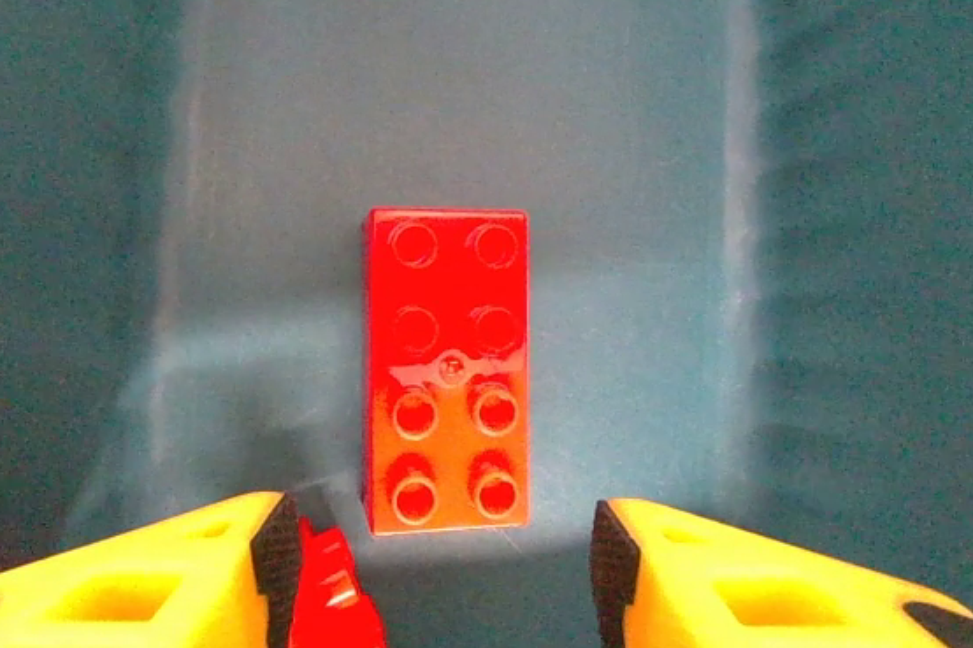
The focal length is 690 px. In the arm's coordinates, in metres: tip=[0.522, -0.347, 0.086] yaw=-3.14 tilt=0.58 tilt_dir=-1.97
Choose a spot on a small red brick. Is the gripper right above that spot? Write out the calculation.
Small red brick: pixel (331, 615)
Spot straight below the gripper: (396, 473)
Gap right in the picture: about -0.013 m
Gap up in the picture: about -0.024 m
Picture right, in the arm's axes = (cos(yaw), sin(yaw)) = (cos(-3.14), sin(-3.14)) = (-1.000, -0.002)
Picture up, in the arm's axes = (-sin(yaw), cos(yaw)) = (0.002, -1.000)
Move = gap right * picture right + gap up * picture up = -0.013 * (-1.000, -0.002) + (-0.024) * (0.002, -1.000) = (0.013, 0.024) m
Goal = tip + move = (0.522, -0.347) + (0.013, 0.024) = (0.535, -0.323) m
Distance to move = sqrt(0.013^2 + 0.024^2) = 0.027 m
Lined up (within 0.02 m)? 0.027 >= 0.02, so no
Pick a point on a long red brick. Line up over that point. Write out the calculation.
Long red brick: pixel (448, 369)
Spot straight below the gripper: (396, 473)
Gap right in the picture: about 0.009 m
Gap up in the picture: about 0.020 m
Picture right, in the arm's axes = (cos(yaw), sin(yaw)) = (cos(-3.14), sin(-3.14)) = (-1.000, -0.002)
Picture up, in the arm's axes = (-sin(yaw), cos(yaw)) = (0.002, -1.000)
Move = gap right * picture right + gap up * picture up = 0.009 * (-1.000, -0.002) + 0.020 * (0.002, -1.000) = (-0.009, -0.020) m
Goal = tip + move = (0.522, -0.347) + (-0.009, -0.020) = (0.513, -0.367) m
Distance to move = sqrt((-0.009)^2 + (-0.020)^2) = 0.022 m
Lined up before moving (within 0.02 m)? 0.022 >= 0.02, so no
